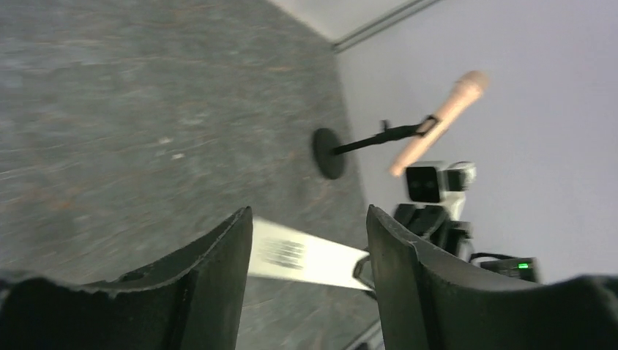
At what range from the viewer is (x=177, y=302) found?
6.5cm

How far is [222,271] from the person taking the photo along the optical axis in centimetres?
9.6

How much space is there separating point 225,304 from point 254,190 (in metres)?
0.401

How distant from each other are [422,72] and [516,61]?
203 millimetres

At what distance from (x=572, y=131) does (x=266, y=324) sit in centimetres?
67.7

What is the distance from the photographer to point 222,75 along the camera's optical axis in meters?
0.498

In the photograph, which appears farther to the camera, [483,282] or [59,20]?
[59,20]

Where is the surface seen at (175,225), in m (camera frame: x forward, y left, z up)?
(0.378, 0.159, -0.061)

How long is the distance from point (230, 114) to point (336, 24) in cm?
49.5

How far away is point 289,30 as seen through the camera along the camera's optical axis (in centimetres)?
69.1

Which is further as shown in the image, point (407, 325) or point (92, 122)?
point (92, 122)

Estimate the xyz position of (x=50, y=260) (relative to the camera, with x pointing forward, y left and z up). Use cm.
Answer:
(27.8, 22.7, -7.5)

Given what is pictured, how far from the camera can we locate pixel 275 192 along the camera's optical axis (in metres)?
0.533

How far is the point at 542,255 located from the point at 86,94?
81.3 cm

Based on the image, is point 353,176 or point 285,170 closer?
point 285,170

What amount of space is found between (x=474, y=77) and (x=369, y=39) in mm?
411

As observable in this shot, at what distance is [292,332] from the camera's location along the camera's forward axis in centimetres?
48.9

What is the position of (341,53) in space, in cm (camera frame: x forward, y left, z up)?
(90.3, -9.4, 34.8)

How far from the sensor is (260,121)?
54.5 centimetres

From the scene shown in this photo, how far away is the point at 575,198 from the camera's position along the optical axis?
60.5 centimetres

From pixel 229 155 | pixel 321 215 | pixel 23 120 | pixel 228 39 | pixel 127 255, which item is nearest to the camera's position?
pixel 23 120

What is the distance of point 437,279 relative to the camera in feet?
0.229

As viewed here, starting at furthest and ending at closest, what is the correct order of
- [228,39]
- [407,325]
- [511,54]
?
[511,54] > [228,39] > [407,325]
